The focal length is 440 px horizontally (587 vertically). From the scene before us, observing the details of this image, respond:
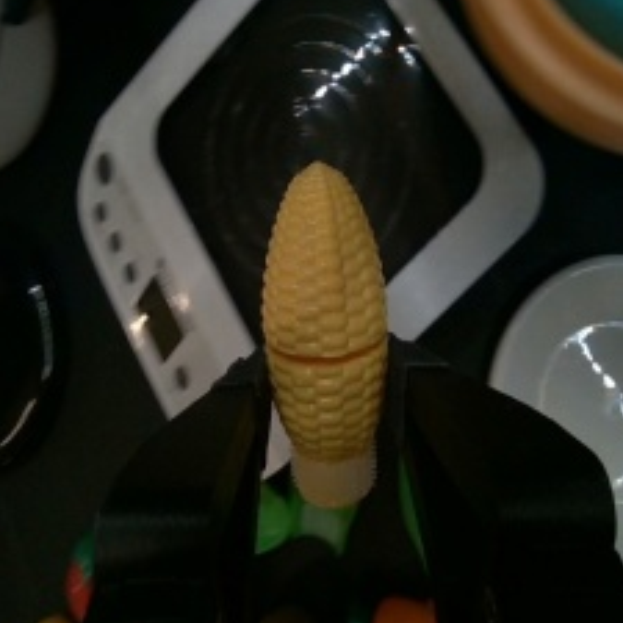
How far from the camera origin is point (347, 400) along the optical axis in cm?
12.0

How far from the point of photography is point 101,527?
71 millimetres

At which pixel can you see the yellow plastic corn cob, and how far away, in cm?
[319, 311], 11.5 cm

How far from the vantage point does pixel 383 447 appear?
21.6 centimetres

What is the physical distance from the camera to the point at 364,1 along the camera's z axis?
0.741ft

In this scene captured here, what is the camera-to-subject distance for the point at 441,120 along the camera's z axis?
8.52 inches

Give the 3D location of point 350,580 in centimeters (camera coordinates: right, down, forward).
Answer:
(1.9, 10.0, 21.5)

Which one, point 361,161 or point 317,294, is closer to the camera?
point 317,294

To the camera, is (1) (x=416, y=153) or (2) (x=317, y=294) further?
(1) (x=416, y=153)

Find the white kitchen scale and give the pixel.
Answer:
(419,134)

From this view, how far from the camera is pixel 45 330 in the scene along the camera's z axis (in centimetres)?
24.3

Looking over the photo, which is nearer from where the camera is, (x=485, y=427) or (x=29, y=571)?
(x=485, y=427)

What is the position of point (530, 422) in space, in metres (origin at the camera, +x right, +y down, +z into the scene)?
(0.044, 0.017, 0.087)

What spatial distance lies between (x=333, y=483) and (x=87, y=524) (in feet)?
0.61

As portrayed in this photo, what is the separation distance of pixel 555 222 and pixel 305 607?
0.611 ft

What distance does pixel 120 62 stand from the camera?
0.852 feet

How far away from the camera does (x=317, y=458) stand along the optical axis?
4.97 inches

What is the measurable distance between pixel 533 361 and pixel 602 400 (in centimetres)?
3.3

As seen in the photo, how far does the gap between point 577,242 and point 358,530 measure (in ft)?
0.48
